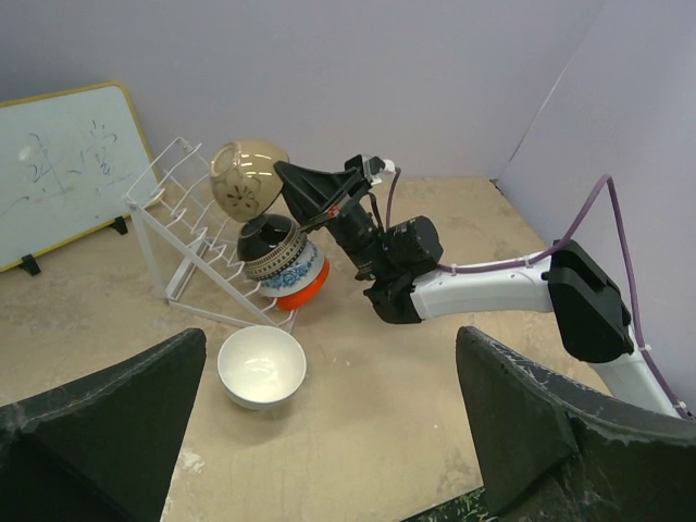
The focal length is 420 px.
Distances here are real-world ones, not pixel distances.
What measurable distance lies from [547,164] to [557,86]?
0.190m

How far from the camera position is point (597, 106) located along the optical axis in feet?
3.105

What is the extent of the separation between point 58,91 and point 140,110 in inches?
4.78

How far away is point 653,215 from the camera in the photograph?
0.855 m

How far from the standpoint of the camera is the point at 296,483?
1.766 feet

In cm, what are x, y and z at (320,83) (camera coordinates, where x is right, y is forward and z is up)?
(-6.6, 83.1, 35.8)

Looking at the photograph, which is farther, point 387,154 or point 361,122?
point 387,154

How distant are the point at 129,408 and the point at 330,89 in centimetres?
84.2

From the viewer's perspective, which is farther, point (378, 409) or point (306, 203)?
point (378, 409)

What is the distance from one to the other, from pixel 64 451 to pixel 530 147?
1232 millimetres

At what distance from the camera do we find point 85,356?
0.576 m

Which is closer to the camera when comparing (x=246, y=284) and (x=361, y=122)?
(x=246, y=284)

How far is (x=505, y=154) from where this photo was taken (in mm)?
1179

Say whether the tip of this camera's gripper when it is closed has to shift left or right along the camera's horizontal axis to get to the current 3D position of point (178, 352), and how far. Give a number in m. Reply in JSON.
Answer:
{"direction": "left", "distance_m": 0.045}

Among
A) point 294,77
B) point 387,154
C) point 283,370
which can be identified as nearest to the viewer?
point 283,370

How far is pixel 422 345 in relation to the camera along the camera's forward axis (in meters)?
0.741

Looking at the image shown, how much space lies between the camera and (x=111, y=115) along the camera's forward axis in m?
0.695

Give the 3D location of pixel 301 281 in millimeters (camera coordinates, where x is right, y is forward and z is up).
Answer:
(-77, 630, -24)

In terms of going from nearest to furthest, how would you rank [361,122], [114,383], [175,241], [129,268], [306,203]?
[114,383] → [306,203] → [175,241] → [129,268] → [361,122]

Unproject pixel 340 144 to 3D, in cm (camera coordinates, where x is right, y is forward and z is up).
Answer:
(-2.9, 95.7, 27.3)

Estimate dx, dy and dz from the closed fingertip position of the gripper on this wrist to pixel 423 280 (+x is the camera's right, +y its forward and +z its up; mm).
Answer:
(102, 423, 4)

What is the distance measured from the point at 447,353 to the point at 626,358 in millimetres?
303

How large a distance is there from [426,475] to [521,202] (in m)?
0.835

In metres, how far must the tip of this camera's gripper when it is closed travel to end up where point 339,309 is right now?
0.604

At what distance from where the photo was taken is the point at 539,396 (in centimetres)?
8.4

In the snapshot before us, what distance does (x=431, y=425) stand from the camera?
2.107 feet

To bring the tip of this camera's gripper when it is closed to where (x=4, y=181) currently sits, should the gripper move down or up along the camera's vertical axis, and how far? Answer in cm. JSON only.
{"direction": "up", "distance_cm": 14.3}
